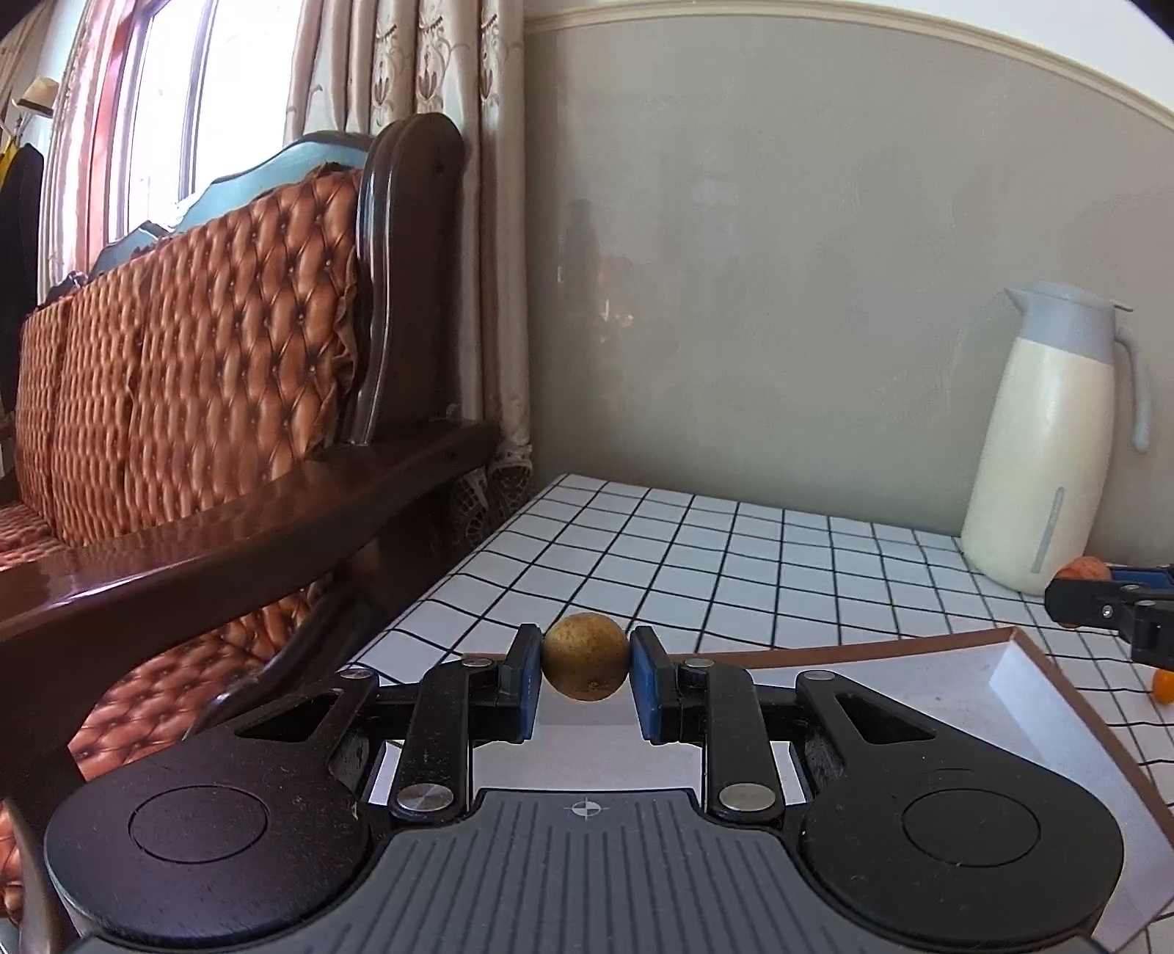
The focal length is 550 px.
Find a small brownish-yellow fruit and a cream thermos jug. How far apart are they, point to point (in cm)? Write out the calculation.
Small brownish-yellow fruit: pixel (585, 647), depth: about 12.8 cm
Cream thermos jug: pixel (1049, 435), depth: about 32.9 cm
Difference across the image: about 39.1 cm
Depth difference = 32.9 - 12.8 = 20.1 cm
Straight-line distance = sqrt(difference across the image^2 + depth difference^2) = sqrt(39.1^2 + 20.1^2) = 44.0 cm
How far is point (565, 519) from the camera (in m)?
0.507
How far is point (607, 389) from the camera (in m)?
0.607
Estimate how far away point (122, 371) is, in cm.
62.2
